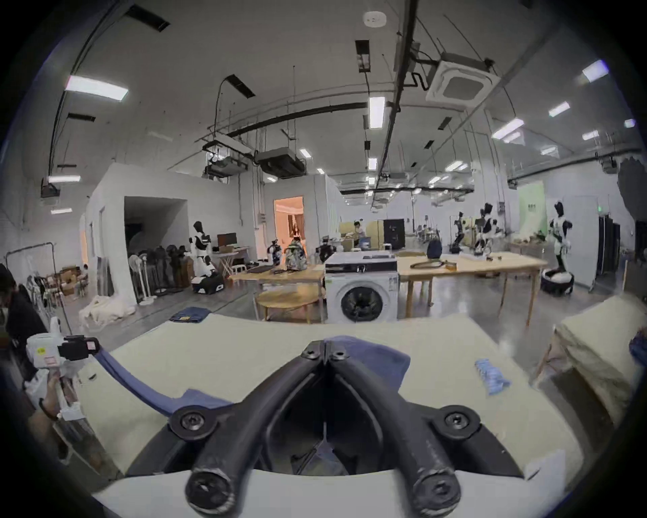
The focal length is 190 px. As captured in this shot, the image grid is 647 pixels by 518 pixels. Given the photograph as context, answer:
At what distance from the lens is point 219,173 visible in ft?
17.684

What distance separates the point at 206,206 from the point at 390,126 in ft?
18.570

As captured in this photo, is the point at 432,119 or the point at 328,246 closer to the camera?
the point at 328,246

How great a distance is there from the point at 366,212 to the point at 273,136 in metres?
5.268

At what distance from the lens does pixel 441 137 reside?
6.339m

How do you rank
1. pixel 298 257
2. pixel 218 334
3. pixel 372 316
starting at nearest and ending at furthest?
pixel 218 334
pixel 372 316
pixel 298 257

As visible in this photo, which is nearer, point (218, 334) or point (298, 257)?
point (218, 334)

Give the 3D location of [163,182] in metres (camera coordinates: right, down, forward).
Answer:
(-4.119, -1.967, 3.527)

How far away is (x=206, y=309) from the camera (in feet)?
4.215

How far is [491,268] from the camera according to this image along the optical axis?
1258 mm

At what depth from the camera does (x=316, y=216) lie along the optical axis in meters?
6.535

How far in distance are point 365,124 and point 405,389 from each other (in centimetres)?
809.4

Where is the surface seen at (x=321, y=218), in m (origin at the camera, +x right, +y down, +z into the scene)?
(-0.074, -1.420, 6.518)

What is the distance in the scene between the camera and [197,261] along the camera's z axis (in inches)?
146.32

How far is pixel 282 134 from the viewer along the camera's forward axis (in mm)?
6566

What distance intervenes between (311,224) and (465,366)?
250.15 inches

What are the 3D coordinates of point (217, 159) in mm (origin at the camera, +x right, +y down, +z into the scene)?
(-3280, -3087, 4854)

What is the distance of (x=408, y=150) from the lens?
7.588 meters

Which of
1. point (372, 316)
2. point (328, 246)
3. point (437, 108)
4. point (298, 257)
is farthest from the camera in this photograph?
point (437, 108)

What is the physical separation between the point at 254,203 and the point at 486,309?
22.478 feet

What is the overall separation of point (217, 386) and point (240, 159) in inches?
267.85

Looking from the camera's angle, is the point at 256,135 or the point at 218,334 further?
the point at 256,135

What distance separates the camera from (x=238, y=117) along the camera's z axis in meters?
4.818
